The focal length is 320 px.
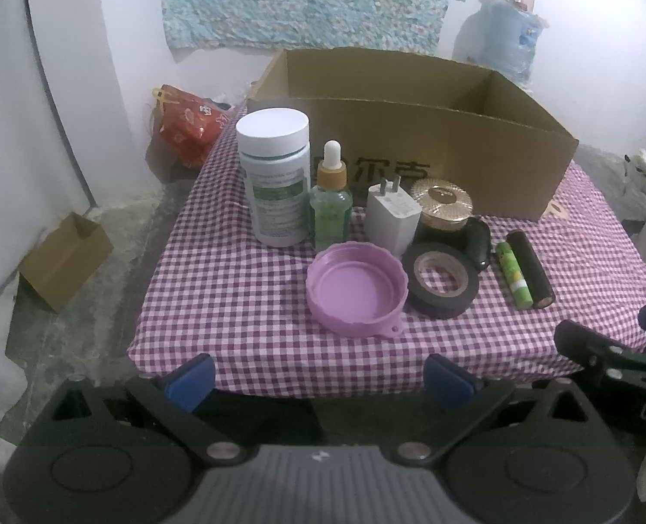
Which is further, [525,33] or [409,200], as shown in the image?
[525,33]

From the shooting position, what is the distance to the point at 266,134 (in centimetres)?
20.2

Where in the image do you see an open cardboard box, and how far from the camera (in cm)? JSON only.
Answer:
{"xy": [446, 160], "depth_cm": 27.0}

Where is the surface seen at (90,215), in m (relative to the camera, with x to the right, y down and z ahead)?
(-0.941, -0.198, 1.040)

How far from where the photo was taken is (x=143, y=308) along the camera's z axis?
234mm

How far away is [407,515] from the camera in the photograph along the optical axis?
3.8cm

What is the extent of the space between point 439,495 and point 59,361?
100.1 centimetres

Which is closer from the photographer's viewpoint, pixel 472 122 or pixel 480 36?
pixel 472 122

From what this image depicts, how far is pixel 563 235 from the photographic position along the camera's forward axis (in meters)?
0.32

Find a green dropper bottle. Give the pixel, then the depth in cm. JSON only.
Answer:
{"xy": [332, 203], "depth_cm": 24.0}

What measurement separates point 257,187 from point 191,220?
0.354 feet

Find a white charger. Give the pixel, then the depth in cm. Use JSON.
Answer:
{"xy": [392, 218], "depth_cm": 24.9}

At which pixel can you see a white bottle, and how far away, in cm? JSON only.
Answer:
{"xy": [275, 177], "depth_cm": 22.6}

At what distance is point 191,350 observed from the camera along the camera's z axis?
21.7 cm

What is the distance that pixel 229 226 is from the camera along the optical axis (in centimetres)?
29.6

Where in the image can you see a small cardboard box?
(63, 261)

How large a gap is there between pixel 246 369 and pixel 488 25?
68.10 inches

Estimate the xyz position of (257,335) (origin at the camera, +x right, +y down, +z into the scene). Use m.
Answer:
(-0.048, 0.054, 0.227)

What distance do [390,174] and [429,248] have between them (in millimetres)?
77

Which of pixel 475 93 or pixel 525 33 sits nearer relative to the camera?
pixel 475 93

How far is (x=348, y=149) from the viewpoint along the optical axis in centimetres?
26.6

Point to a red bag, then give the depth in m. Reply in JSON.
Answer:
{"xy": [187, 125], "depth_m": 0.925}

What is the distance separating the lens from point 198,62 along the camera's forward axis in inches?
49.36
